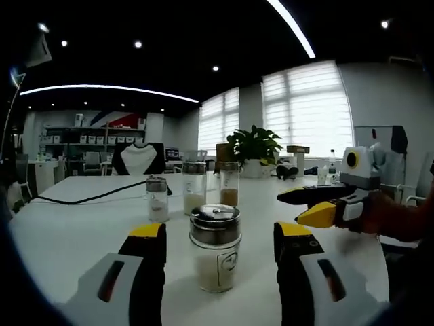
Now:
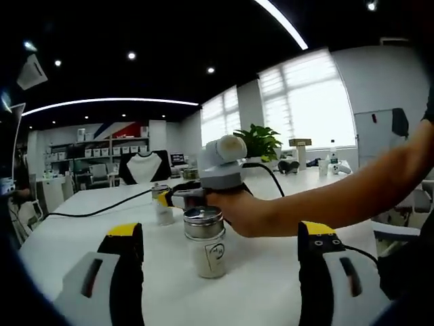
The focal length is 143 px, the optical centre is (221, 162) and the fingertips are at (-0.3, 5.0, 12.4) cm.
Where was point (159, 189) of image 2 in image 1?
[155, 181]
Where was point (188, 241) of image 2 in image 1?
[194, 247]
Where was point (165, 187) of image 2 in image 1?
[161, 179]
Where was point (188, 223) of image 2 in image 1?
[197, 225]
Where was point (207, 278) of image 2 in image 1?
[212, 292]
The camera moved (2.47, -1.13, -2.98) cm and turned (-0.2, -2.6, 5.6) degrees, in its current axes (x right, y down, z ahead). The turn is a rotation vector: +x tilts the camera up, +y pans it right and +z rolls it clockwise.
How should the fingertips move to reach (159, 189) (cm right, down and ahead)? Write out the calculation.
Match in image 1: (155, 181)
Lens distortion: small
Without the rotation = (155, 181) rotated by (0.2, 2.6, -5.6) degrees = (165, 186)
Disparity in x = 165 - 159 = 6 px, too small to triangulate
Estimated depth ≈ 29.3 cm
Right of the camera ≈ -13.9 cm
Down from the camera ≈ 6.0 cm
From the fingertips = (right, down, depth) - fingertips = (-13.9, 6.0, 29.3) - (-0.3, 5.0, 12.4) = (-13.6, 1.0, 16.9) cm
Between the fingers? no
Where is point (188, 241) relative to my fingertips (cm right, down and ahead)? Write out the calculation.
Match in image 1: (194, 247)
Lens distortion: too large to triangulate
Estimated depth ≈ 13.5 cm
Right of the camera ≈ -3.5 cm
Down from the camera ≈ 8.6 cm
From the fingertips = (right, down, depth) - fingertips = (-3.5, 8.6, 13.5) - (-0.3, 5.0, 12.4) = (-3.2, 3.6, 1.1) cm
Between the fingers? no
